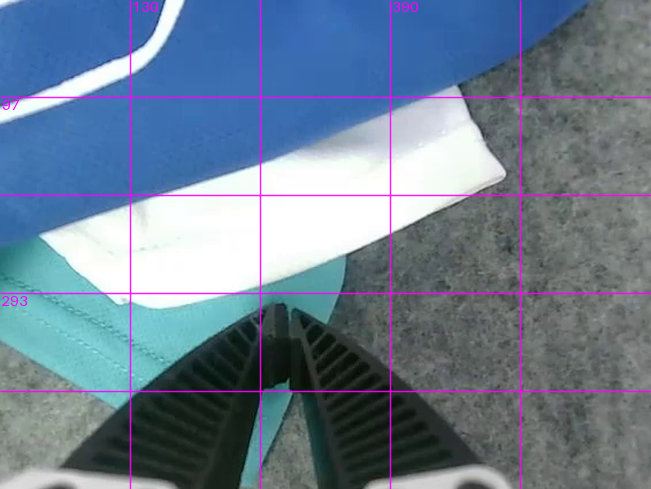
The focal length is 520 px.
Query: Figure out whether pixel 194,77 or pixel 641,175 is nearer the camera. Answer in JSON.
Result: {"estimate": "pixel 194,77"}
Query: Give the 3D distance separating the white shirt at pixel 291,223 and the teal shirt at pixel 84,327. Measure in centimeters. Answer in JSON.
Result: {"estimate_cm": 6.1}
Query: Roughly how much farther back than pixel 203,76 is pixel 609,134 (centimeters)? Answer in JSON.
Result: {"estimate_cm": 2.1}
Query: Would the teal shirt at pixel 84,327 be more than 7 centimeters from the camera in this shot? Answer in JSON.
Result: {"estimate": true}
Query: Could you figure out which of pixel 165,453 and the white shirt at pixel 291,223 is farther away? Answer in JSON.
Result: {"estimate": "white shirt at pixel 291,223"}
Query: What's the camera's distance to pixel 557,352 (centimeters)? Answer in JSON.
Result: {"estimate_cm": 13.4}
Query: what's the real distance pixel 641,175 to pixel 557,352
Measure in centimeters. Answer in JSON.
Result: {"estimate_cm": 5.2}
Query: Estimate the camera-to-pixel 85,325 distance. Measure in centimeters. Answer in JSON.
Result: {"estimate_cm": 13.6}
